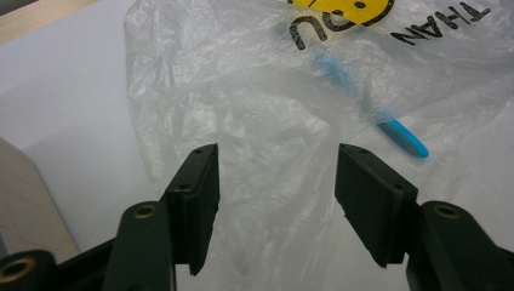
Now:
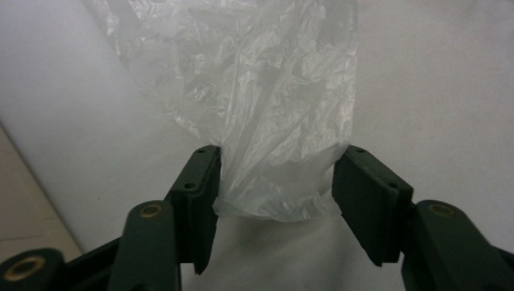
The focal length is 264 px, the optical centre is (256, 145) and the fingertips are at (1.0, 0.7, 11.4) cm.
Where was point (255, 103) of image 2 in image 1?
[291, 265]
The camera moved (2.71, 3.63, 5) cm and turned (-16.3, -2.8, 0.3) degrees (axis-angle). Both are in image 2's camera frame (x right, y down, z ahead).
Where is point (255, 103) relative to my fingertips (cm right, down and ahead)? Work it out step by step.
Same point in image 1: (291, 265)
Lens distortion: small
Without the rotation = (291, 265) rotated by (16.3, 2.8, -0.3) degrees = (301, 183)
Disparity in y = 183 - 103 = 80 px
Pixels from centre = 183 - 145 = 38 px
Depth = (focal length · move down - pixels from centre · move ahead) / disparity = (264 · 3.63 - 38 · 5) / 80 = (958.32 - 190) / 80 = 768.32 / 80 = 9.6 cm
Right of the camera = (x - centre x) · depth / focal length = (255 - 256) · 9.6 / 264 = 0.0 cm
Down from the camera = (y - centre y) · depth / focal length = (103 - 145) · 9.6 / 264 = -1.5 cm
Offset = (right, down, depth) - fingertips = (0.0, -1.5, 9.6) - (1.0, 0.7, 11.4) = (-1.0, -2.2, -1.8) cm
Between the fingers? no
